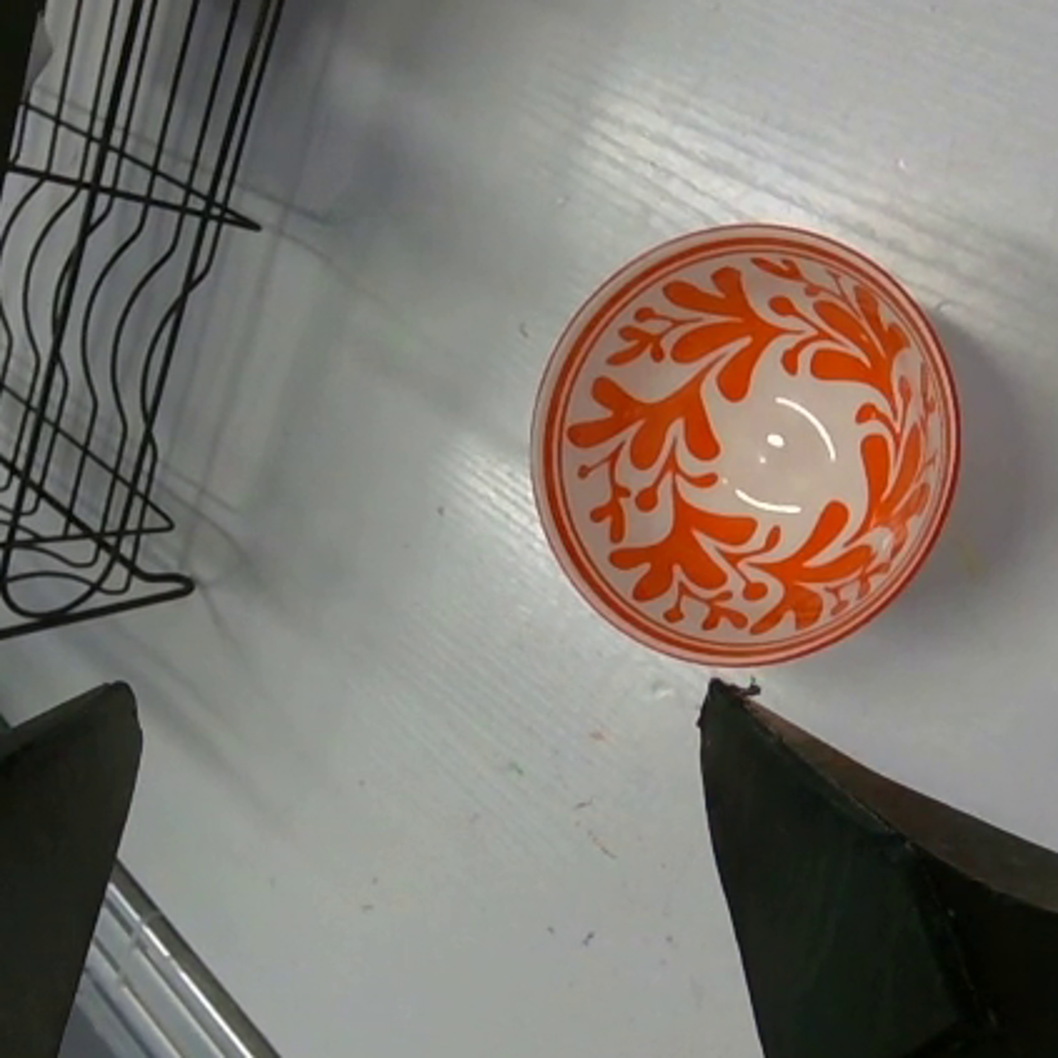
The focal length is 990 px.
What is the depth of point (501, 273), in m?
0.355
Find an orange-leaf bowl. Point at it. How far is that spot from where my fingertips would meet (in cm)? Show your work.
Where the fingertips would meet: at (414, 710), depth ≈ 14.9 cm
Orange-leaf bowl: at (749, 443), depth ≈ 29.9 cm
Ahead = object depth - fingertip depth = 29.9 - 14.9 = 15.0 cm
Right of the fingertips ≈ 9.6 cm
Down from the fingertips ≈ -6.2 cm
Total distance = √(ahead² + right² + down²) = √(15.0² + 9.6² + (-6.2)²) = 18.9 cm
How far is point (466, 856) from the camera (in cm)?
39.7
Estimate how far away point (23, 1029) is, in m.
0.111
